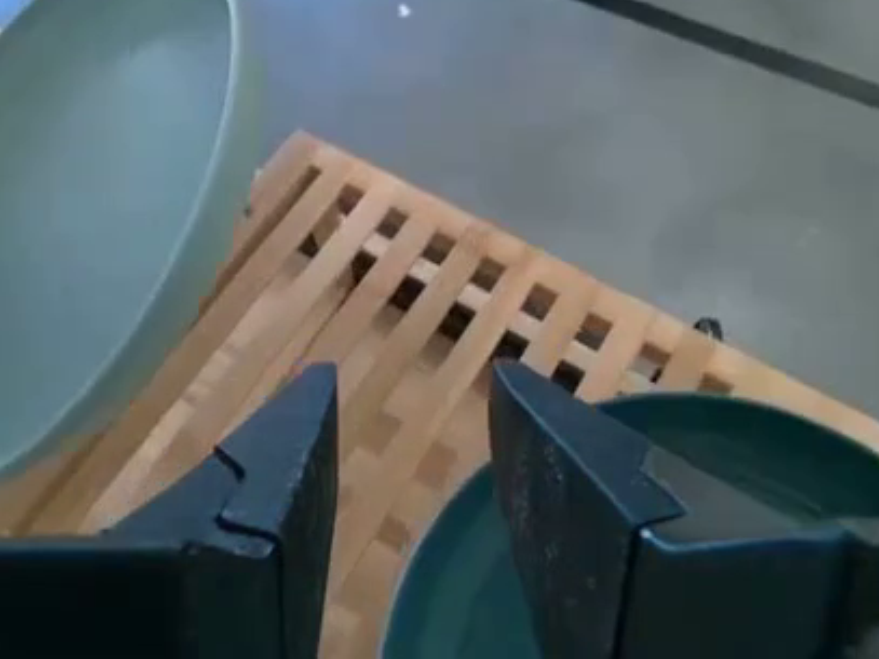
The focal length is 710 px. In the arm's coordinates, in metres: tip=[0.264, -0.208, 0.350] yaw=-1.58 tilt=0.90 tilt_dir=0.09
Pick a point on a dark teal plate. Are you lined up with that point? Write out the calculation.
Dark teal plate: at (800, 467)
Going straight down, the gripper lands at: (438, 545)
Gap right in the picture: about 0.120 m
Gap up in the picture: about 0.021 m
Picture right, in the arm's axes = (cos(yaw), sin(yaw)) = (cos(-1.58), sin(-1.58)) = (-0.009, -1.000)
Picture up, in the arm's axes = (-sin(yaw), cos(yaw)) = (1.000, -0.009)
Move = gap right * picture right + gap up * picture up = 0.120 * (-0.009, -1.000) + 0.021 * (1.000, -0.009) = (0.020, -0.120) m
New position = tip + move = (0.264, -0.208) + (0.020, -0.120) = (0.284, -0.328) m
Distance to move = sqrt(0.020^2 + (-0.120)^2) = 0.122 m
Lined up (within 0.02 m)? 0.122 >= 0.02, so no
